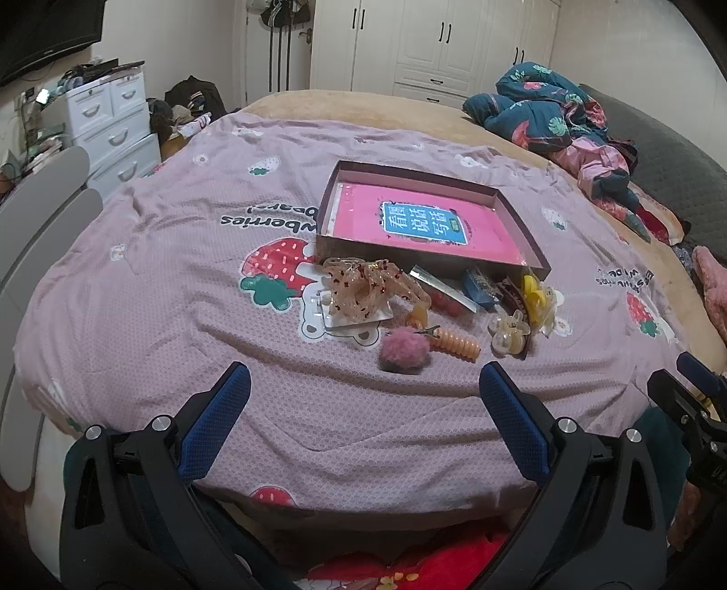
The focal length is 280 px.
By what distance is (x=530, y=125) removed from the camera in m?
0.955

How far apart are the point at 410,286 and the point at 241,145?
1.757 ft

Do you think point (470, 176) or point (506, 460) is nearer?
point (506, 460)

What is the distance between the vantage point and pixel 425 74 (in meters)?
2.012

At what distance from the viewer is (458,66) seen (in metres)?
1.915

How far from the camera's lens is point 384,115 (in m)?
0.946

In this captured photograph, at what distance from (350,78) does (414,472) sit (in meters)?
2.834

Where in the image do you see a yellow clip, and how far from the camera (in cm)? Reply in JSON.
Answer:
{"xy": [534, 290], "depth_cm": 26.9}

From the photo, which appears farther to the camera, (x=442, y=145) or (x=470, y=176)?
(x=442, y=145)

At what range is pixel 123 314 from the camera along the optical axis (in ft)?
0.722

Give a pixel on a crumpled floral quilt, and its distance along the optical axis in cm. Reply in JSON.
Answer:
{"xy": [559, 118], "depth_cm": 84.7}

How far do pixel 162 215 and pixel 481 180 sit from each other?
61.1 cm

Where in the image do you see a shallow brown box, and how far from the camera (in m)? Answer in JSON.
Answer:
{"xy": [429, 266], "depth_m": 0.308}

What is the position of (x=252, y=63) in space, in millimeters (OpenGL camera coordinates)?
(-1268, 2594, -2234)

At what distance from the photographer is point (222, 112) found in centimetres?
167.5

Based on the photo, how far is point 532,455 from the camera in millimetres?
61

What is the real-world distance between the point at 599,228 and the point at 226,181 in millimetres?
826

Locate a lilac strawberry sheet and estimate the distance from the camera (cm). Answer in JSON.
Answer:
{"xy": [159, 281], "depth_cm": 25.7}

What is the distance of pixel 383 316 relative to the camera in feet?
0.847

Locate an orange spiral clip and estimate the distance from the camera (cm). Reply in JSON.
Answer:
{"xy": [456, 345], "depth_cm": 24.3}

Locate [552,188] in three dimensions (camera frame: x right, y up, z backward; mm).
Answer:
(496, 264, -575)

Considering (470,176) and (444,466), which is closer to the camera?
(444,466)

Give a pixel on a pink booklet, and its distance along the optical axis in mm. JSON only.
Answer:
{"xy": [422, 222], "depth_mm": 394}
